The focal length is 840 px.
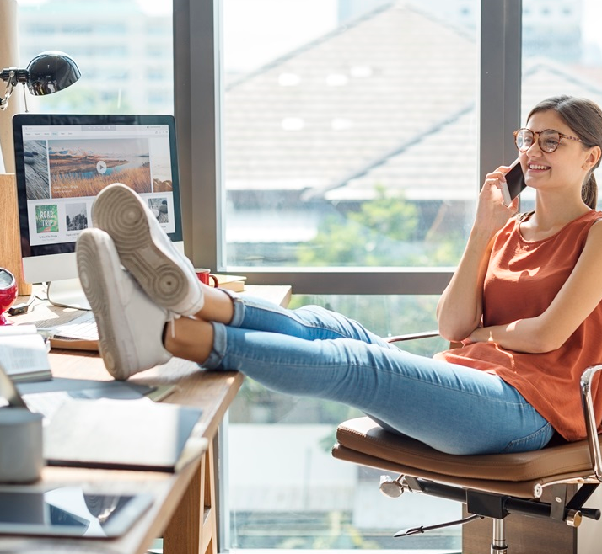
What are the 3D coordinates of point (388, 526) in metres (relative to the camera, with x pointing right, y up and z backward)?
(0.29, -0.83, -2.79)

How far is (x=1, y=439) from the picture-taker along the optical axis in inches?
39.6

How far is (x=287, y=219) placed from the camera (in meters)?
2.76

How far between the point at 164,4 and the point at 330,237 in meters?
0.93

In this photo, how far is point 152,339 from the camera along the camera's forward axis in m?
1.52

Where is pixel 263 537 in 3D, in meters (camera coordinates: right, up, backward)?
(-0.13, -0.88, -2.82)

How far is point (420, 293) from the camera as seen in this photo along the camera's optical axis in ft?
8.88

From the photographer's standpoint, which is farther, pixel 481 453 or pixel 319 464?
pixel 319 464

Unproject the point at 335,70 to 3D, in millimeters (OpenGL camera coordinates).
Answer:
(113, 668, -2705)

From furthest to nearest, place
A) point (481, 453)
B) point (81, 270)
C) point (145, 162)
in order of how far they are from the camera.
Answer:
1. point (145, 162)
2. point (481, 453)
3. point (81, 270)

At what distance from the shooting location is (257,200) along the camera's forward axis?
2766 mm

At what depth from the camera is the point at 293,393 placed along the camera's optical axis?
5.35ft

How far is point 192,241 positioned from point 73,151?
0.62 m

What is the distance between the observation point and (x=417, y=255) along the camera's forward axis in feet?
9.02

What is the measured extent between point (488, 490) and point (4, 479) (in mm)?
1159

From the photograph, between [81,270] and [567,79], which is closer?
[81,270]

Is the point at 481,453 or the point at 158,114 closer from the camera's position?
the point at 481,453

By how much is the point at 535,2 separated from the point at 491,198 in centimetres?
75

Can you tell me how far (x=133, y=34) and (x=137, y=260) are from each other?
57.4 inches

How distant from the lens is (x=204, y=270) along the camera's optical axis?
2.23 m

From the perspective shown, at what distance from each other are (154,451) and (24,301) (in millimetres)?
1380

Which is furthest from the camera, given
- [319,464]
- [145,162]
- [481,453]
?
[319,464]

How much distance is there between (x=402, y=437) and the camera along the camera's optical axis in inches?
79.5
